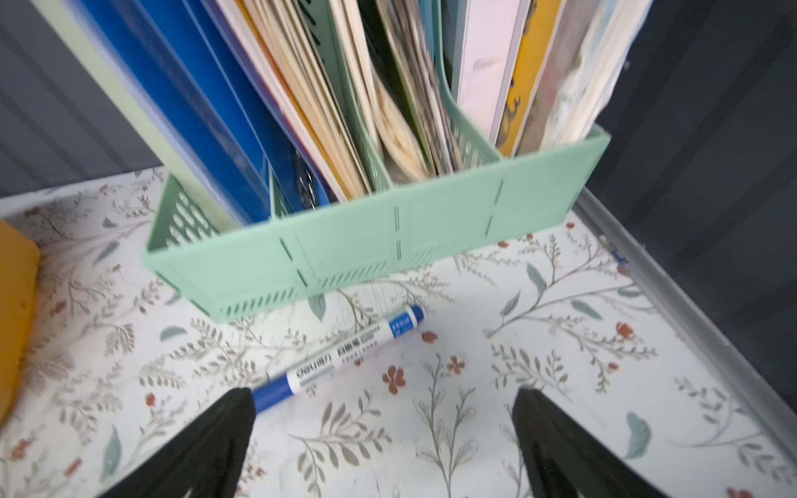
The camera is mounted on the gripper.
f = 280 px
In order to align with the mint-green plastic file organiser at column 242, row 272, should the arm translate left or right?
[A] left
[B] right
[A]
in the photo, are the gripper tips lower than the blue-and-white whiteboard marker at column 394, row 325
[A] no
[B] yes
[B]
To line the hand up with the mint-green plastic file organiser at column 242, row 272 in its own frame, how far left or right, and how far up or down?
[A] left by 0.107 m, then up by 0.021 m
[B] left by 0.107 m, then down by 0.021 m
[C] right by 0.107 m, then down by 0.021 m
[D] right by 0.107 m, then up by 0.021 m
[B]
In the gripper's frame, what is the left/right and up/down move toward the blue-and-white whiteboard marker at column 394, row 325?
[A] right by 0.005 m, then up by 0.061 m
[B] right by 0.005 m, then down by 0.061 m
[B]
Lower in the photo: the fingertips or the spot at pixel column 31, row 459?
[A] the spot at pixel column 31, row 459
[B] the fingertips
[A]
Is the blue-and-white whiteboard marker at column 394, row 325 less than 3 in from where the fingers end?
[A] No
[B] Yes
[A]
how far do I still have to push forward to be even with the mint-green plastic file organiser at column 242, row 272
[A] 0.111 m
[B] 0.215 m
[A]
